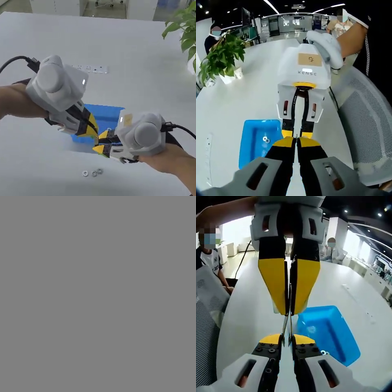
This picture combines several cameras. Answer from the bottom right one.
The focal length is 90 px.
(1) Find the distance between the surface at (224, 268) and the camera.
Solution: 191.9 centimeters or so.
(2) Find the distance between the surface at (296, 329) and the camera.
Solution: 21.4 centimeters or so.
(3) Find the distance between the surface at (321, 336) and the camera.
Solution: 20.5 centimeters or so.
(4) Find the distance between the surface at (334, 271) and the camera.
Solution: 65.5 centimeters or so.
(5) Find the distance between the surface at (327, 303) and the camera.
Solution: 31.7 centimeters or so.
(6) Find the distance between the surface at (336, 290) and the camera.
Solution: 41.2 centimeters or so.
